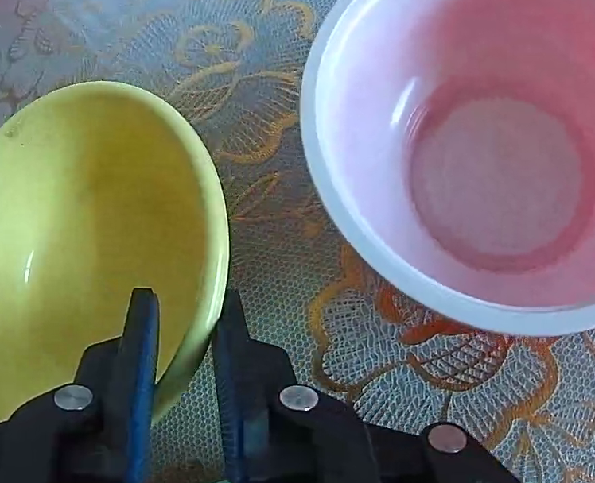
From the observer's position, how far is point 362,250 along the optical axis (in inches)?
4.15

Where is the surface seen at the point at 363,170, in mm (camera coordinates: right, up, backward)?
(18, 18, -127)

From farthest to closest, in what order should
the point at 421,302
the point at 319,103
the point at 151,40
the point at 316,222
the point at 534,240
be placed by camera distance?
the point at 151,40, the point at 316,222, the point at 534,240, the point at 319,103, the point at 421,302

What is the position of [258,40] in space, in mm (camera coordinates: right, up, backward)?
(-15, 88, -201)

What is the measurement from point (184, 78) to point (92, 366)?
15.5 centimetres

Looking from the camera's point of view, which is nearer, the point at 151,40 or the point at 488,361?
the point at 488,361

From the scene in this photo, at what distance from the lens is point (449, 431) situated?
79 millimetres

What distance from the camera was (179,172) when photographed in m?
0.140

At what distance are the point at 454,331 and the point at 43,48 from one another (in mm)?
269

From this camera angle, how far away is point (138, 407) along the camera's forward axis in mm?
80

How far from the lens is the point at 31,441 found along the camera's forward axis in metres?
0.065

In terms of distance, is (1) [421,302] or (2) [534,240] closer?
(1) [421,302]

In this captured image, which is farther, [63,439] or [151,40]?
[151,40]

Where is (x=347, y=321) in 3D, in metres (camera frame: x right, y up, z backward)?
(0.016, -0.026, -0.156)

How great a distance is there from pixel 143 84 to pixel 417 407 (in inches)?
7.10

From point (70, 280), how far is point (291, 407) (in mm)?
114

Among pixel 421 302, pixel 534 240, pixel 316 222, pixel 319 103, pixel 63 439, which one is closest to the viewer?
pixel 63 439

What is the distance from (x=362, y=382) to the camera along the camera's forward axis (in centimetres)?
14.9

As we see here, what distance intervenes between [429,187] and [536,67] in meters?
0.055

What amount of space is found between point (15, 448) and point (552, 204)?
0.157 metres

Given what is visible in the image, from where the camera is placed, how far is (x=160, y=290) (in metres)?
0.152

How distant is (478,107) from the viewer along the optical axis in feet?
0.521

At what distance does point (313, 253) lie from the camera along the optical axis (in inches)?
6.53
